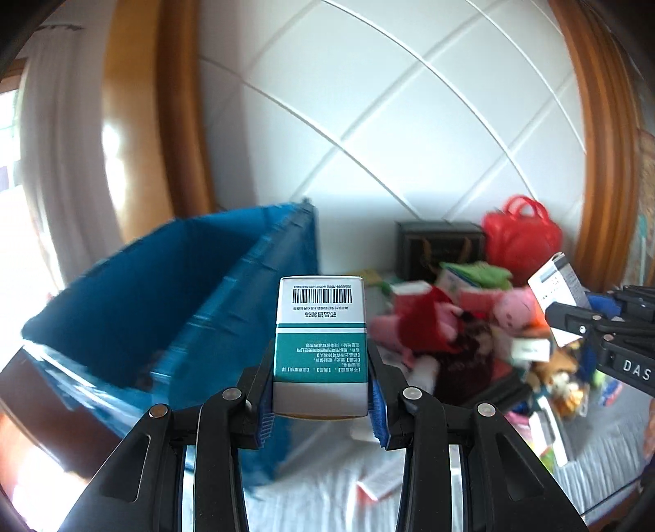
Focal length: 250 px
- distance camera the white cloth @ x=327, y=482
Give it in millimeters. Roughly is fine. Leave out the unit. If something is missing from the image, reply 'can't see it'.
= 290
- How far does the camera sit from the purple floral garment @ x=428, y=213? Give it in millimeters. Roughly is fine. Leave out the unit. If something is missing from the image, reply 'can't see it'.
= can't see it
- How far does the blue crate @ x=155, y=310 lie from the point of view of this shot? Give it in millimeters. Roughly is fine. Leave out the unit. If something is missing from the image, reply 'can't see it'.
= 514
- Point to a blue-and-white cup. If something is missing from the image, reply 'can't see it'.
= can't see it
